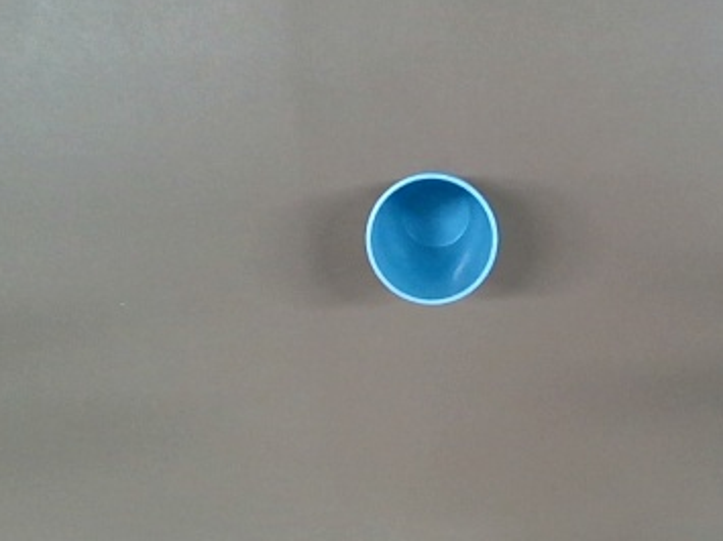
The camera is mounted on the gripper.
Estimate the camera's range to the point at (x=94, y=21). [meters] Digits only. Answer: 0.569
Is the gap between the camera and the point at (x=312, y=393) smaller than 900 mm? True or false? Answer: true
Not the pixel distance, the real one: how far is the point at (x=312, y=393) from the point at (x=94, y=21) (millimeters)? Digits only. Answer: 306
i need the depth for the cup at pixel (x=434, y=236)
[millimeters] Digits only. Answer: 569
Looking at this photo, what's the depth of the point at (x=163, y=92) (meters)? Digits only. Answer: 0.574
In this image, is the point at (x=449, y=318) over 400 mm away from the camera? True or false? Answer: true
